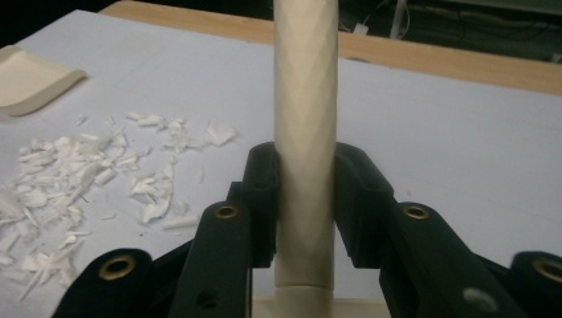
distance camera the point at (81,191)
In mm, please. 269 millimeters.
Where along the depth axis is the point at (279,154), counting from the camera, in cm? 9.5 centimeters.
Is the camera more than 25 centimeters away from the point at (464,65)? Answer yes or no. Yes.
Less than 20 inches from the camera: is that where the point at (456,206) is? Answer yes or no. Yes.
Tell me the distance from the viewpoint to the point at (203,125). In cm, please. 31.1 centimeters.
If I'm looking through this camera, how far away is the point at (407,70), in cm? 33.5 centimeters.
